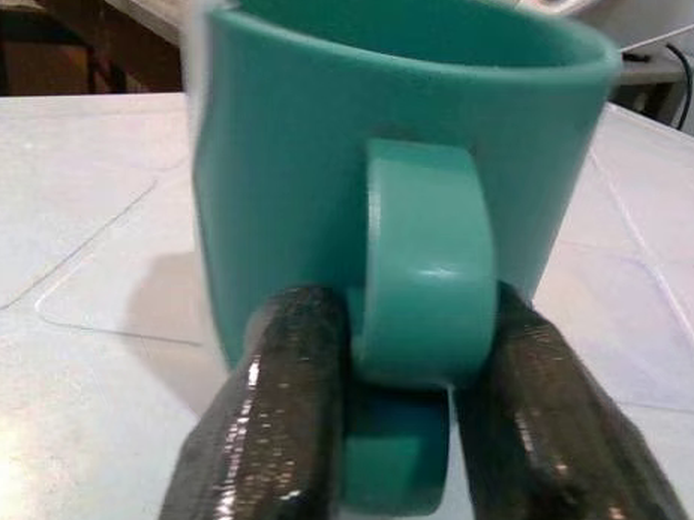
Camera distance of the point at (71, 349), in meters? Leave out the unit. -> 0.161
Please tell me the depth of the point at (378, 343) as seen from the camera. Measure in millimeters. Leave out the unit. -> 70
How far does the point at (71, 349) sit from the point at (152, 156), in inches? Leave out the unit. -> 5.1
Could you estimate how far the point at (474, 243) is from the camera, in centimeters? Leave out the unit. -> 7.2
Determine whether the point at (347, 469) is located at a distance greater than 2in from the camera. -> Yes.
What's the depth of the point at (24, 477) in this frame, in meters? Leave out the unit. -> 0.128
